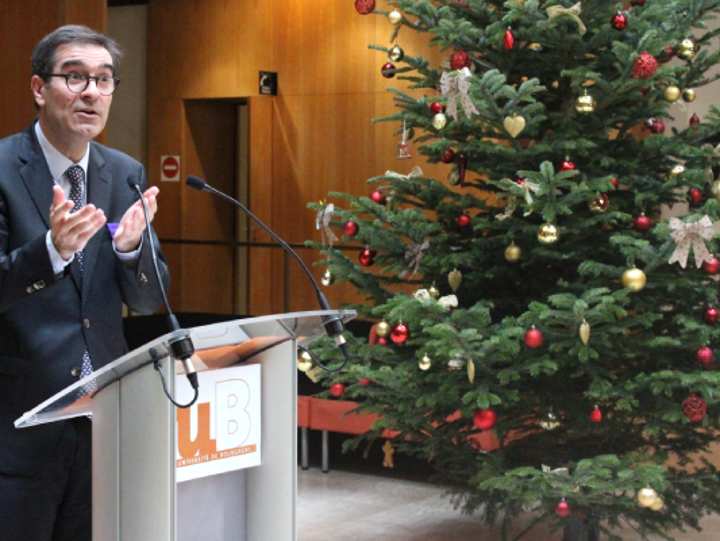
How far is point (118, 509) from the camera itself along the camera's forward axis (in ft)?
10.1

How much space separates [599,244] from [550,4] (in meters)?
0.92

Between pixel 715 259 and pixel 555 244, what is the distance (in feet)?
2.05

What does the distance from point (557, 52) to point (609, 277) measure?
33.3 inches

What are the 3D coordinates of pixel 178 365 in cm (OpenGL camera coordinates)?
(-29, -15, -300)

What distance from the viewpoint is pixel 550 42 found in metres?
6.46

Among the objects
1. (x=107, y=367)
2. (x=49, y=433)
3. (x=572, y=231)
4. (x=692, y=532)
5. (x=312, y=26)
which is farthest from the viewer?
(x=312, y=26)

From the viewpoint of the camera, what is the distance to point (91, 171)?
13.1 ft

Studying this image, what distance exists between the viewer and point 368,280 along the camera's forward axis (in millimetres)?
7250

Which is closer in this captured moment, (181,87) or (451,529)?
(451,529)

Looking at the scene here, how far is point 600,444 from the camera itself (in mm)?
6888

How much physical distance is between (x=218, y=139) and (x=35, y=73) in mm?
15823

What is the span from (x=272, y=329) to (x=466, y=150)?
11.9 feet

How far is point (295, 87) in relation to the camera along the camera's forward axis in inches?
693

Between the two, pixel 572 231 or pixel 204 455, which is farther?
pixel 572 231

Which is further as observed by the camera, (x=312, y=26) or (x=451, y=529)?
(x=312, y=26)

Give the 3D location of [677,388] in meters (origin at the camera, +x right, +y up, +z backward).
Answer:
(1.10, -0.41, -6.46)

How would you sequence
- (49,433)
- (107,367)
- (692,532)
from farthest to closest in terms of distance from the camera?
(692,532)
(49,433)
(107,367)

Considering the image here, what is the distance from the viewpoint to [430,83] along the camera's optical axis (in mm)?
7073

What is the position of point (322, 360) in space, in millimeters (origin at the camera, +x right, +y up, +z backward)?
(-143, -339, -7043)

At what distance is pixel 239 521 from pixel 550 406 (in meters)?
3.26

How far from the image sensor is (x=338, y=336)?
11.3ft

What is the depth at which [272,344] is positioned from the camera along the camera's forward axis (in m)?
3.37
